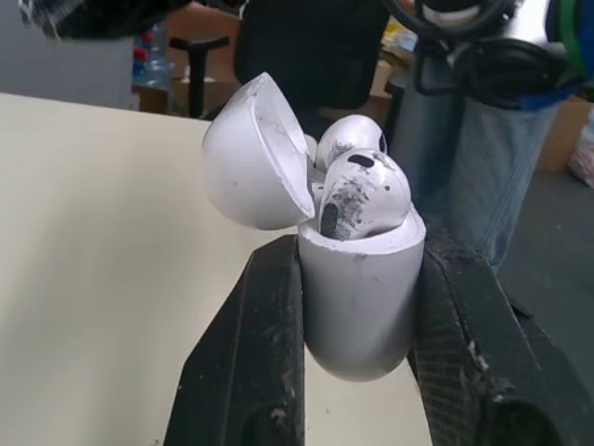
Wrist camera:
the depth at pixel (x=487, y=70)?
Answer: 0.287 meters
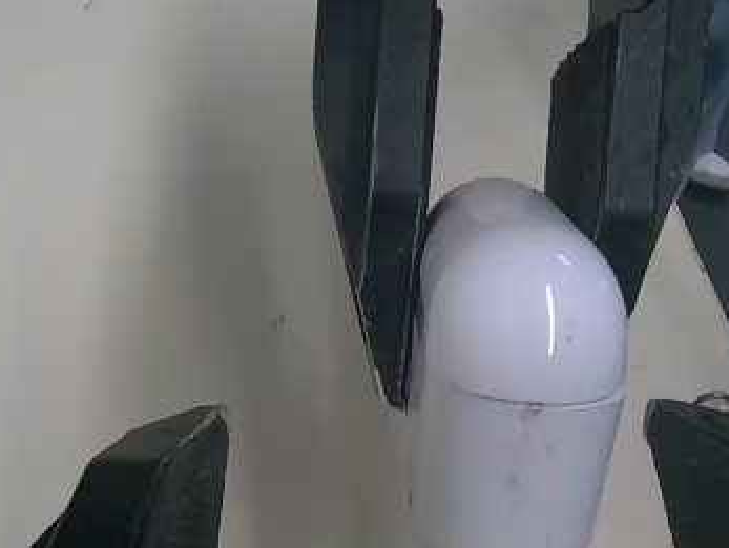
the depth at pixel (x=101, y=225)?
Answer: 0.234 meters
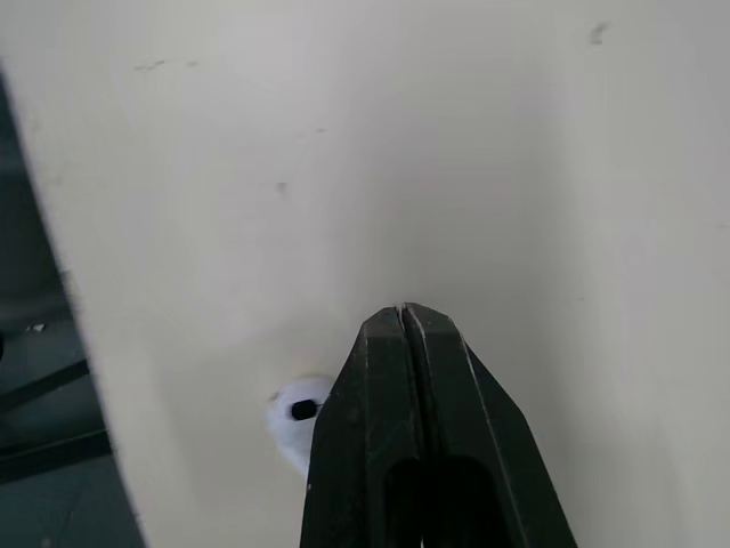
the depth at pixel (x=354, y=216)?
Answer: 0.099 meters
